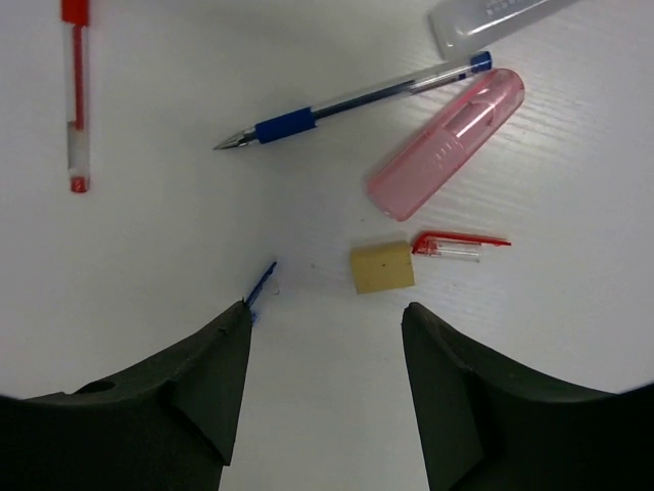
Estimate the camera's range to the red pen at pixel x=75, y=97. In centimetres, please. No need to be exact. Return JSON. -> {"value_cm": 20}
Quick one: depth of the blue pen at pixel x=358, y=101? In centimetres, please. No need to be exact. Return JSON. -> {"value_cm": 19}
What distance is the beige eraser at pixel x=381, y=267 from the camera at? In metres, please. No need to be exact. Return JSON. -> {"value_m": 0.22}
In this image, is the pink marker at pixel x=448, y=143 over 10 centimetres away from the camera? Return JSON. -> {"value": true}
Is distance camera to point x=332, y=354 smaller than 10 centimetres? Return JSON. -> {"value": false}
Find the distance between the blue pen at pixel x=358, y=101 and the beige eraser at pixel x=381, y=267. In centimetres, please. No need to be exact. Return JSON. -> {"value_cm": 9}
